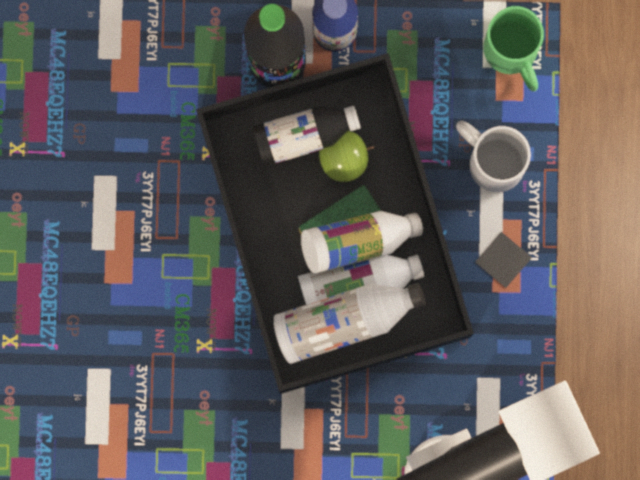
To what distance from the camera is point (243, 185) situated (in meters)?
3.355

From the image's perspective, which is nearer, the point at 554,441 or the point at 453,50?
the point at 554,441

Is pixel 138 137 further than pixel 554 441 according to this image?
Yes

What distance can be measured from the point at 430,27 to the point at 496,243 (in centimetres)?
30.1

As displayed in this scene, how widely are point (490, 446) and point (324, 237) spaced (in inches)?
18.12

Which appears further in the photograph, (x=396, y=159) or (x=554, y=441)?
(x=396, y=159)

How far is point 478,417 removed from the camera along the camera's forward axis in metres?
3.323

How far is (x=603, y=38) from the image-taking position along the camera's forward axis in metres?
4.174

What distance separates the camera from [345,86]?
3.368 meters

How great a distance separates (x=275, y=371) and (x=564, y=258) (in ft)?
3.276

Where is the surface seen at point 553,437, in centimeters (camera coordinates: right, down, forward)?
(25.9, 21.9, 283.1)

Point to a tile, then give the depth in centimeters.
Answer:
(503, 259), 334.3 centimeters

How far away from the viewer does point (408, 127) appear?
3289mm

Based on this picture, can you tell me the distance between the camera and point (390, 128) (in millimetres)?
3362

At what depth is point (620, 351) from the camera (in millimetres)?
4118

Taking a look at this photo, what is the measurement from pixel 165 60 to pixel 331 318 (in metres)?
0.435

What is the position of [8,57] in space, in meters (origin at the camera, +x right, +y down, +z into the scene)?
(-0.413, -0.242, 3.378)

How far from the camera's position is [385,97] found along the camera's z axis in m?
3.366
